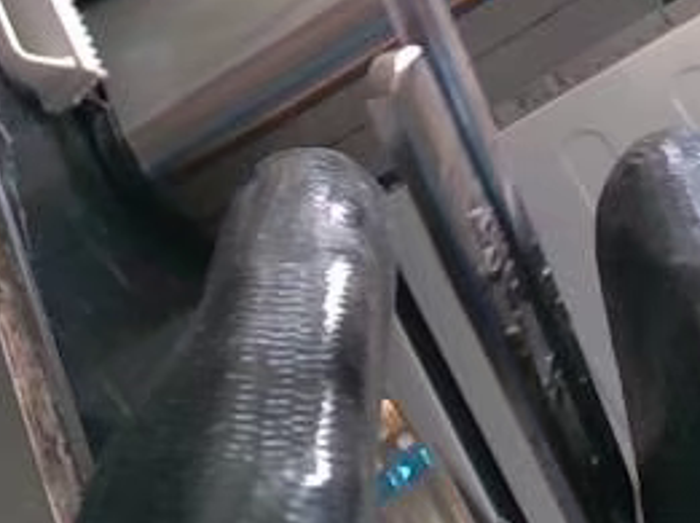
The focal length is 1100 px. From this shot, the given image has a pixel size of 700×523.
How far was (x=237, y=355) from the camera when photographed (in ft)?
0.22

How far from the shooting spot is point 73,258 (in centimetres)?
32.8

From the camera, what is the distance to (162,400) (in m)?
0.07

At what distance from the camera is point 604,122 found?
66.3 centimetres

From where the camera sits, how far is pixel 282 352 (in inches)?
2.62

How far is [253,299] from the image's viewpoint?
0.234 ft

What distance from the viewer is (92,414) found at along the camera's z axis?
0.951 feet

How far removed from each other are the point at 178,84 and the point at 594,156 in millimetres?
337

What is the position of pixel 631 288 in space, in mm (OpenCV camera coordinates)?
(22, 2, 82)

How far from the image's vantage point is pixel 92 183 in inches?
14.68

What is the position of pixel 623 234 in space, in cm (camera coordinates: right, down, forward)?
(2.2, -0.2, 8.6)

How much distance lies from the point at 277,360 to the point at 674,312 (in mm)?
28

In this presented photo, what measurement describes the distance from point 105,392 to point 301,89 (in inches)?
5.95

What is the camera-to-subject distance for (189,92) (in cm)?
39.8

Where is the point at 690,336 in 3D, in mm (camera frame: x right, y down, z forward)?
(23, 5, 70)
